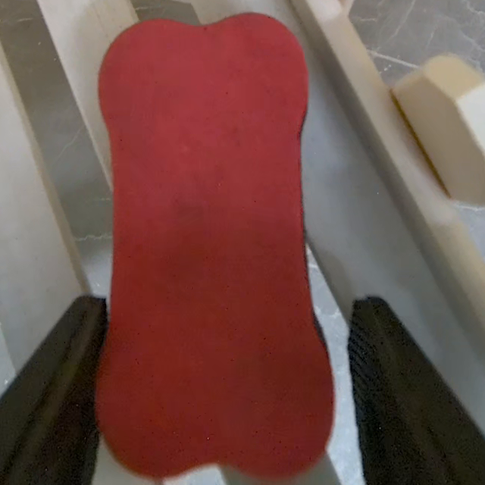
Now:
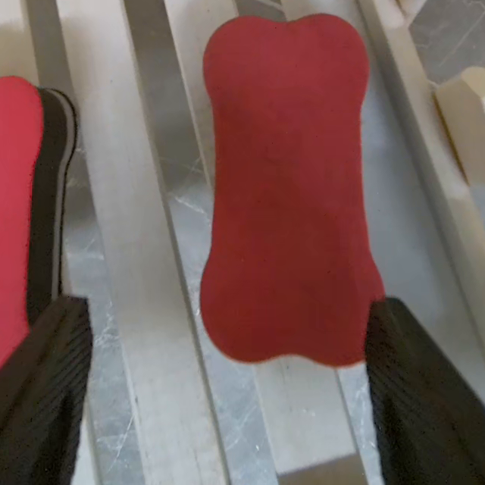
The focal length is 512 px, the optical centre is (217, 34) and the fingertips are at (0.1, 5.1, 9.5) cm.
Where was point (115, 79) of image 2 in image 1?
[1, 143]
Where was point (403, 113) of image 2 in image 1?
[359, 121]
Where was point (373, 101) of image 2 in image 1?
[319, 111]
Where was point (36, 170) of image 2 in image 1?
out of view
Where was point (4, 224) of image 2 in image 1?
out of view
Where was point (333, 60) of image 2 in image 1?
[264, 70]
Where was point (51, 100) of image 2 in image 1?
out of view
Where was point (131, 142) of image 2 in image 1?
[32, 223]
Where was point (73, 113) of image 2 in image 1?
out of view
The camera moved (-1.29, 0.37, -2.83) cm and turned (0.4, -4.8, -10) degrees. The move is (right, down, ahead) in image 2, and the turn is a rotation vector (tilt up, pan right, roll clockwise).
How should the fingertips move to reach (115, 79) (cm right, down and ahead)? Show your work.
Same point in image 1: (1, 143)
Lens distortion: small
Corrected for the turn = (1, 143) rotated by (-0.4, 4.8, 10) degrees = (34, 109)
Shift in x = 34 - 115 = -81 px
Pixels from centre = 34 - 217 = -183 px
Depth = (focal length × move right - pixels from centre × move ahead) / shift = (512 × (-1.29) - (-183) × (-2.83)) / (-81) = (-660.48 - 517.89) / (-81) = -1178.37 / (-81) = 14.5 cm
Right of the camera = (x - centre x) × depth / focal length = (115 - 217) × 14.5 / 512 = -2.9 cm
Down from the camera = (y - centre y) × depth / focal length = (79 - 34) × 14.5 / 512 = 1.3 cm
Offset = (right, down, depth) - fingertips = (-2.9, 1.3, 14.5) - (0.1, 5.1, 9.5) = (-3.0, -3.8, 5.0) cm
Between the fingers? no
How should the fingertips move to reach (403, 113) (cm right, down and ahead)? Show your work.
Same point in image 1: (359, 121)
Lens distortion: small
Corrected for the turn = (359, 121) rotated by (-0.4, 4.8, 10) degrees = (388, 155)
Shift in y = 155 - 113 = 42 px
Pixels from centre = 155 - 34 = 121 px
Depth = (focal length × move down - pixels from centre × move ahead) / shift = (512 × 0.37 - 121 × (-2.83)) / 42 = (189.44 - (-342.43)) / 42 = 531.87 / 42 = 12.7 cm
Right of the camera = (x - centre x) × depth / focal length = (403 - 217) × 12.7 / 512 = 4.6 cm
Down from the camera = (y - centre y) × depth / focal length = (113 - 34) × 12.7 / 512 = 2.0 cm
Offset = (right, down, depth) - fingertips = (4.6, 2.0, 12.7) - (0.1, 5.1, 9.5) = (4.5, -3.1, 3.2) cm
Between the fingers? no
